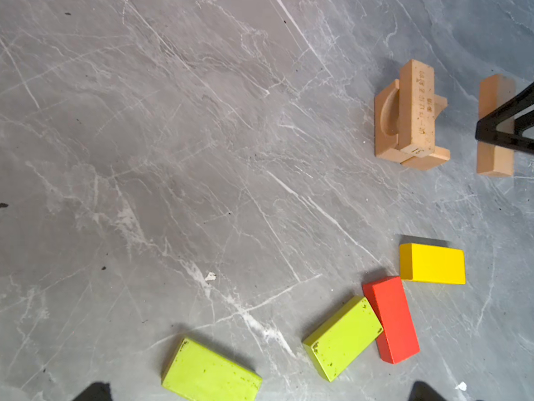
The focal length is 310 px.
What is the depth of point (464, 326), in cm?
28.9
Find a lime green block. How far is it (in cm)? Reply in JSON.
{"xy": [203, 377], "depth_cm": 19.7}
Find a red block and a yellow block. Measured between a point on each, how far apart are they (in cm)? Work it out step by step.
Red block: at (384, 292), depth ≈ 24.9 cm
Yellow block: at (429, 263), depth ≈ 26.8 cm
Offset across the image ≈ 5.2 cm
Depth offset = 26.8 - 24.9 = 1.9 cm
Distance = sqrt(offset across the image^2 + depth offset^2) = sqrt(5.2^2 + 1.9^2) = 5.5 cm
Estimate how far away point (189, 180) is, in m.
0.229
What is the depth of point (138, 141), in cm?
22.2
